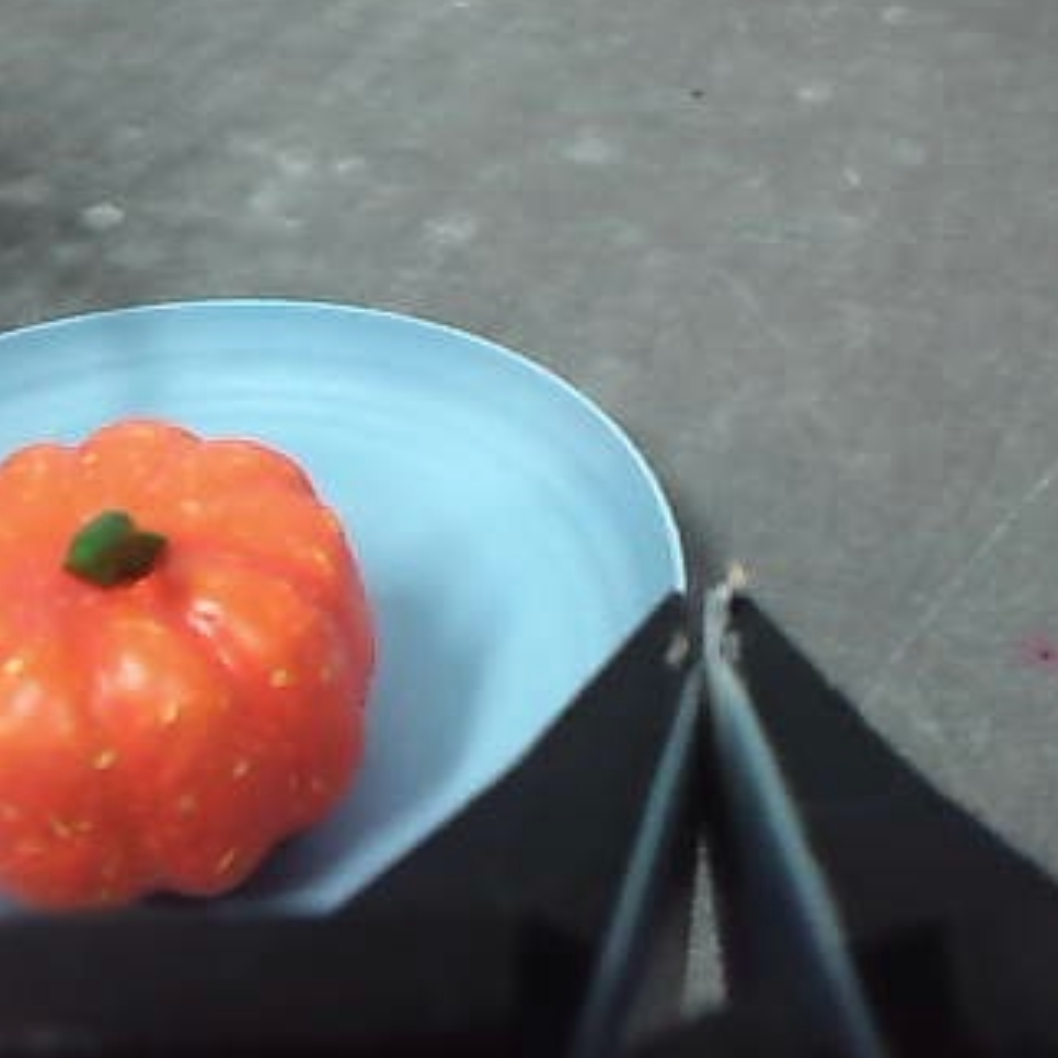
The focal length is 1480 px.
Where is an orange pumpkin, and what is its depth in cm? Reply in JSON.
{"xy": [106, 652], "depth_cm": 21.5}
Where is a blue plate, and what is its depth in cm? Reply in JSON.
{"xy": [507, 520], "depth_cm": 31.7}
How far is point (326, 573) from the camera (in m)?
0.237
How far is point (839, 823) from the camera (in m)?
0.088
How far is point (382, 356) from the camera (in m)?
0.343
